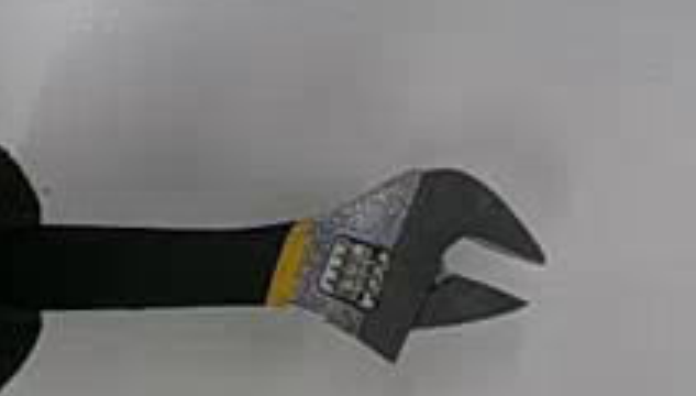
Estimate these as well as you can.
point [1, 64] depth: 8.1 inches
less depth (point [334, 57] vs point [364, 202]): Point [364, 202]
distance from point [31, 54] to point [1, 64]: 0.4 inches
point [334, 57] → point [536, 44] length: 2.3 inches
